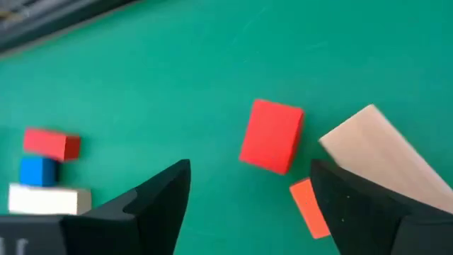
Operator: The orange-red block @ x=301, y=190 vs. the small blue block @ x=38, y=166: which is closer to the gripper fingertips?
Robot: the orange-red block
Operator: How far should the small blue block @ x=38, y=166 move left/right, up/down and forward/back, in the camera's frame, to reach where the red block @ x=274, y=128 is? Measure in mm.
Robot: right: 224 millimeters, up: 40 millimeters, back: 107 millimeters
